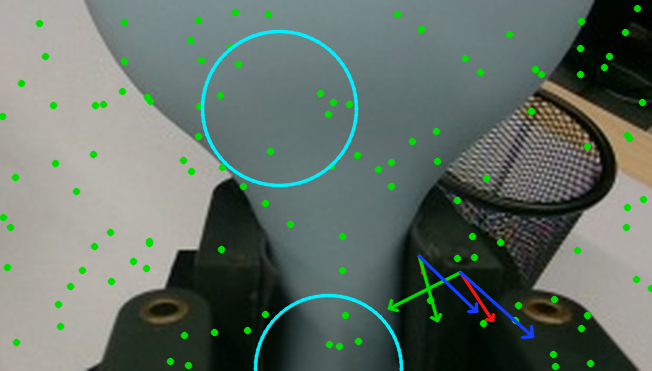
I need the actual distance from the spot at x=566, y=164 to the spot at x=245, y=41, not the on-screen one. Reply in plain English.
About 22.3 cm apart.

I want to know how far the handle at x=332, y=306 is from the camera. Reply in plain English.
Roughly 8.6 cm from the viewpoint.

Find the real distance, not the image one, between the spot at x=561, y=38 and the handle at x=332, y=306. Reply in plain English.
Straight line: 4.9 cm.

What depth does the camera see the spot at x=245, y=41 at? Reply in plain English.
I'd say 7.1 cm.

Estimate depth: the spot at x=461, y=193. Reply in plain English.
That's 21.5 cm.

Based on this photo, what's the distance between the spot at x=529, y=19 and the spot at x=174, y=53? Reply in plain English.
About 4.6 cm, straight-line.

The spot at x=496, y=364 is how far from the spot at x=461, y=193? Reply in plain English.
Looks like 14.5 cm.

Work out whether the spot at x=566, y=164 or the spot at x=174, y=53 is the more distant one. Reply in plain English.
The spot at x=566, y=164 is further away.

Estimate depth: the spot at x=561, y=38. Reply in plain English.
The spot at x=561, y=38 sits about 8.0 cm away.

